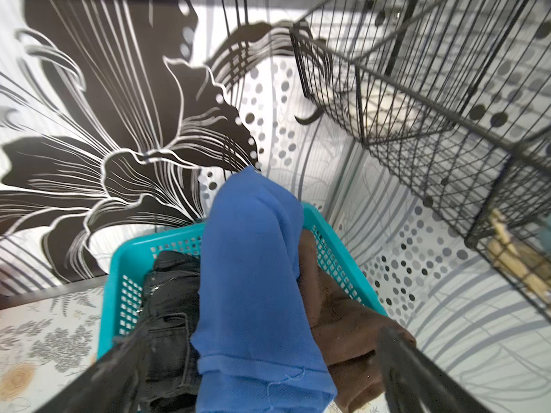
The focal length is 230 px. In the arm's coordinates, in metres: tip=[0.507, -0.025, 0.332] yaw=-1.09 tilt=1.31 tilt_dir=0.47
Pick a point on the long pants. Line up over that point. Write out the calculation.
Long pants: pixel (251, 286)
Spot straight below the gripper: (255, 397)
Gap right in the picture ~ -0.007 m
Gap up in the picture ~ 0.073 m
Picture right, in the arm's axes = (cos(yaw), sin(yaw)) = (cos(-1.09), sin(-1.09)) = (0.462, -0.887)
Picture up, in the arm's axes = (-sin(yaw), cos(yaw)) = (0.887, 0.462)
Move = gap right * picture right + gap up * picture up = -0.007 * (0.462, -0.887) + 0.073 * (0.887, 0.462) = (0.062, 0.040) m
Target = tip + move = (0.507, -0.025) + (0.062, 0.040) = (0.569, 0.015) m
Distance to move = sqrt(0.062**2 + 0.040**2) = 0.074 m
Lined up to begin with (within 0.02 m)? 0.074 >= 0.02, so no
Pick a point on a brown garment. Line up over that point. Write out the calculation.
Brown garment: pixel (340, 314)
Spot straight below the gripper: (255, 397)
Gap right in the picture ~ 0.105 m
Gap up in the picture ~ 0.097 m
Picture right, in the arm's axes = (cos(yaw), sin(yaw)) = (cos(-1.09), sin(-1.09)) = (0.462, -0.887)
Picture up, in the arm's axes = (-sin(yaw), cos(yaw)) = (0.887, 0.462)
Move = gap right * picture right + gap up * picture up = 0.105 * (0.462, -0.887) + 0.097 * (0.887, 0.462) = (0.135, -0.048) m
Target = tip + move = (0.507, -0.025) + (0.135, -0.048) = (0.642, -0.073) m
Distance to move = sqrt(0.135**2 + (-0.048)**2) = 0.143 m
Lined up to begin with (within 0.02 m)? 0.143 >= 0.02, so no
